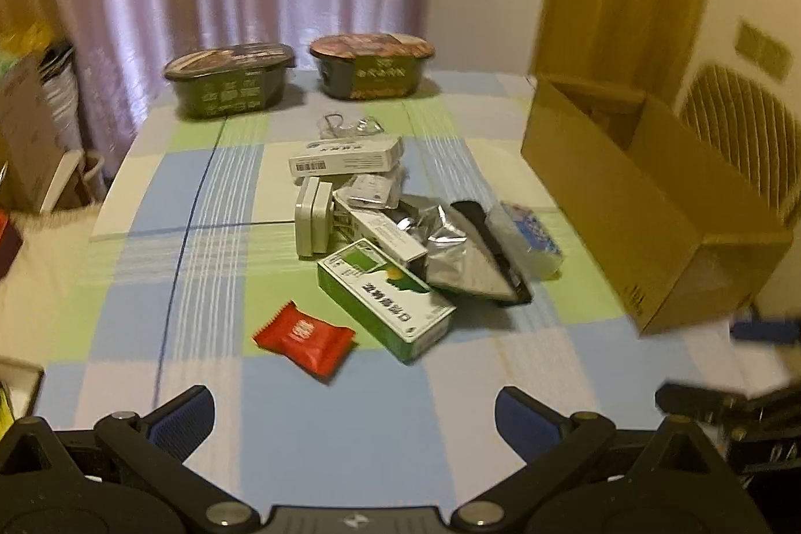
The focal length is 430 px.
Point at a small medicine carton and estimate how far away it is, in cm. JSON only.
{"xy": [405, 314], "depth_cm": 34.2}
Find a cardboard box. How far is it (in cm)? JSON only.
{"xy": [677, 230], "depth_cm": 29.6}
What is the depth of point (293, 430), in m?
0.304
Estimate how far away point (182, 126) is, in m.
0.602
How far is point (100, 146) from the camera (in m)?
1.521
